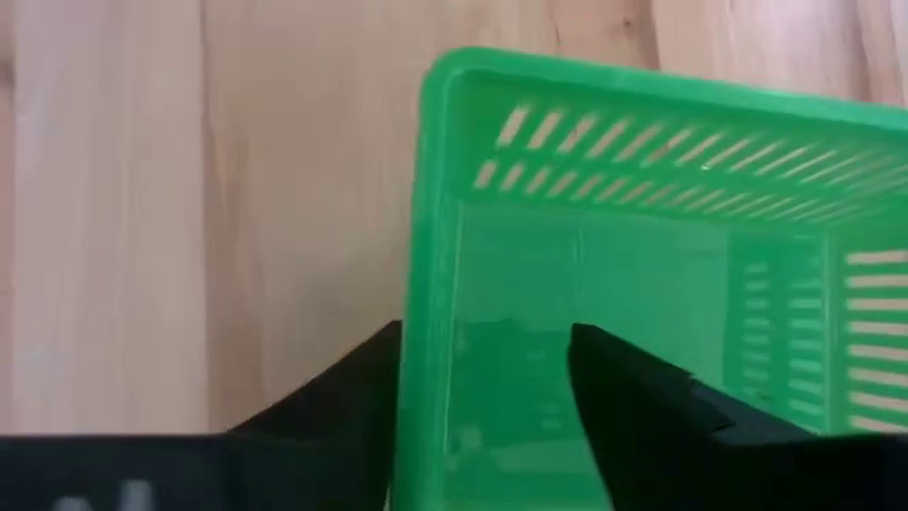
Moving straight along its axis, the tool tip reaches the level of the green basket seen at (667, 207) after 33 millimeters.
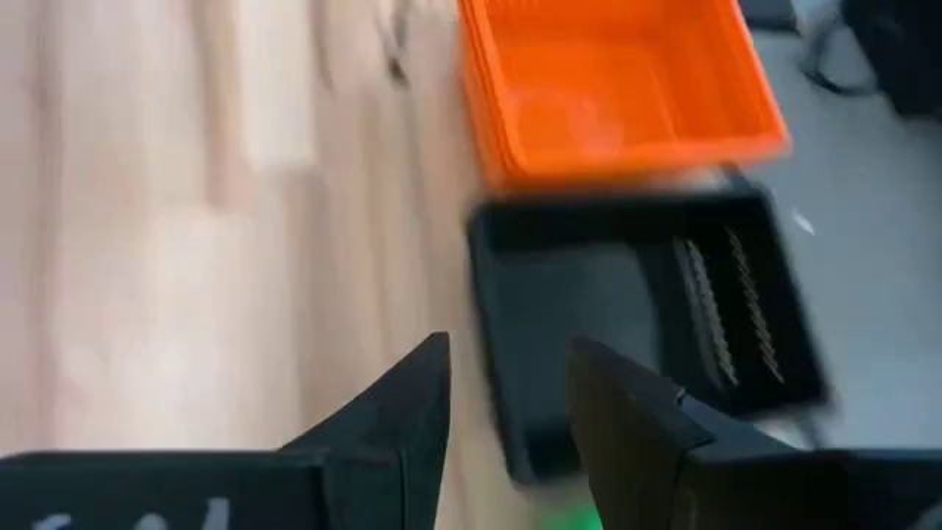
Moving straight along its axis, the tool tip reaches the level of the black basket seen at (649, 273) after 162 millimeters.
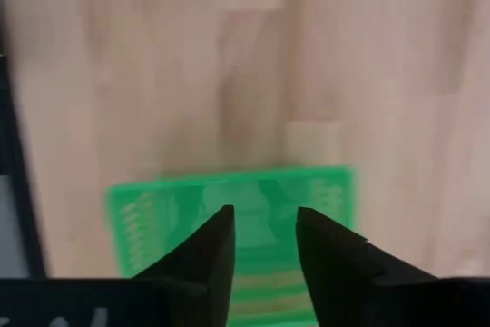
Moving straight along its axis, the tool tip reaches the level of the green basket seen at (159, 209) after 114 millimeters.
